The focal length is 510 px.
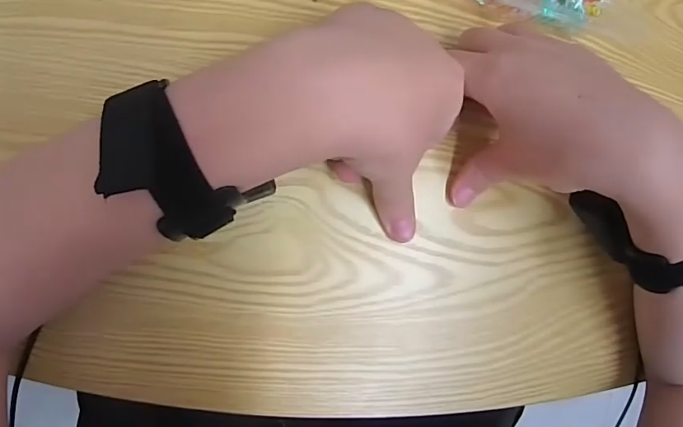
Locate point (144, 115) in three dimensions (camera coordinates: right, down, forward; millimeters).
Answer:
(-71, -35, 173)

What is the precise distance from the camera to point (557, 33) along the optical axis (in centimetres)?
31.4

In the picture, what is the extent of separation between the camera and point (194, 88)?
179 mm

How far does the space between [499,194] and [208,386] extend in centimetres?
20.5

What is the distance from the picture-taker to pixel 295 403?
0.282m

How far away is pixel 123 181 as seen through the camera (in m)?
0.165

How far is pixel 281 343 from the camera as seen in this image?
0.278 m

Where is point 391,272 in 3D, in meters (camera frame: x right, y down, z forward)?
(0.029, 0.034, 0.293)

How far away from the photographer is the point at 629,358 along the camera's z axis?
0.338 m

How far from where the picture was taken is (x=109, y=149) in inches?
6.63

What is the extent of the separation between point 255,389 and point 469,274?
5.58 inches

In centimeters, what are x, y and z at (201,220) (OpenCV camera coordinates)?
(-5.5, 0.3, 19.8)

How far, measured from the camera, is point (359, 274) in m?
0.289

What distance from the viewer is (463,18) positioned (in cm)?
30.2
